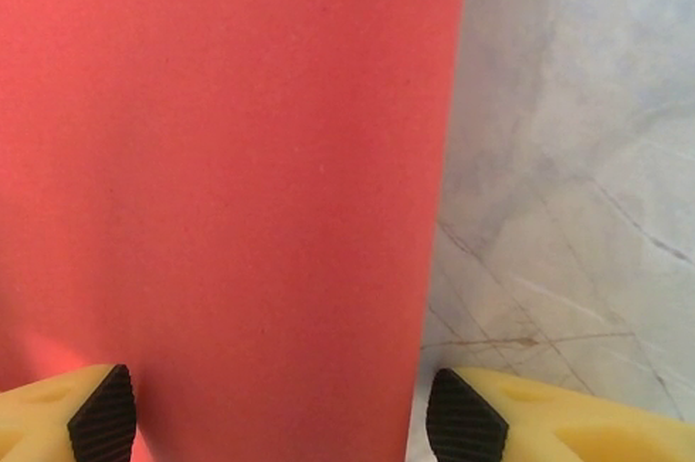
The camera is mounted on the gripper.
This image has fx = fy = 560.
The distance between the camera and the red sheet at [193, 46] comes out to 3.2 inches.
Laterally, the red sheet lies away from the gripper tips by 0.5 inches left.
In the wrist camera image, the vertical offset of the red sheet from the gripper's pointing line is 2.1 inches up.
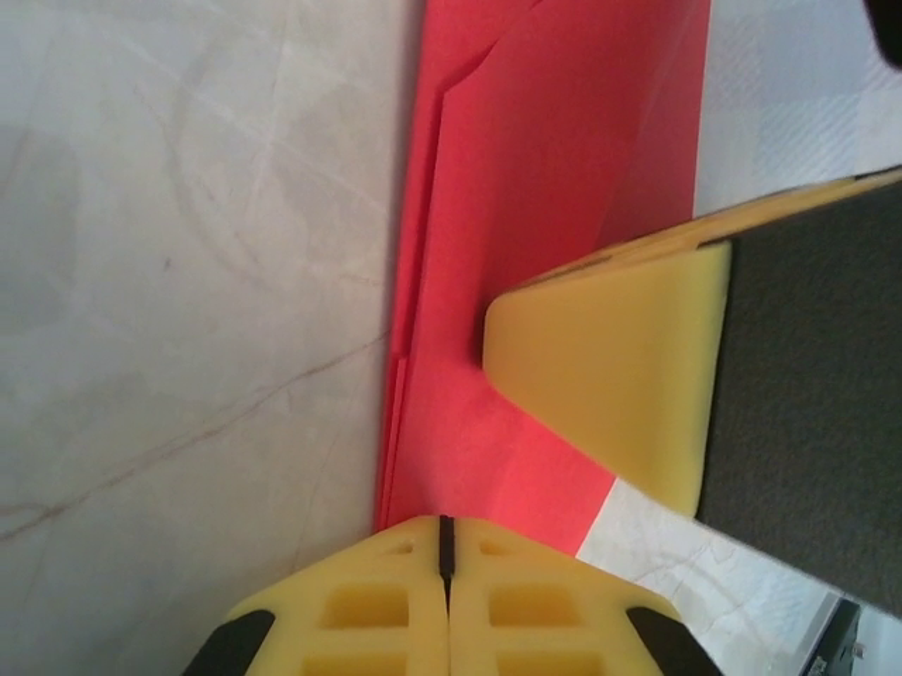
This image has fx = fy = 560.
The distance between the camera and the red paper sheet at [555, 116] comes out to 3.9 inches.
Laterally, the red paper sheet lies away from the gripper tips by 0.8 inches right.
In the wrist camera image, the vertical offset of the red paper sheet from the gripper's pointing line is 2.6 inches up.
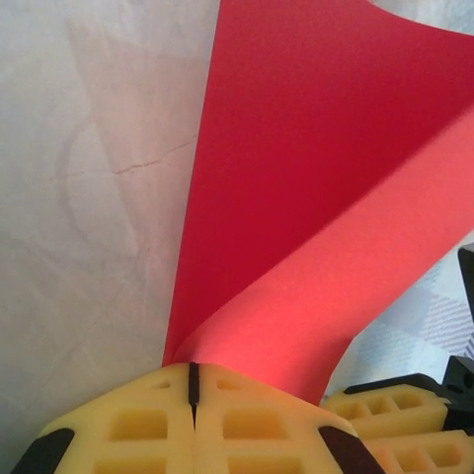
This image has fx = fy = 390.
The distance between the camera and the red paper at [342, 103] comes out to 3.6 inches.
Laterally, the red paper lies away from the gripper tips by 1.4 inches right.
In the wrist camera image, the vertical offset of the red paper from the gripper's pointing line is 2.4 inches up.
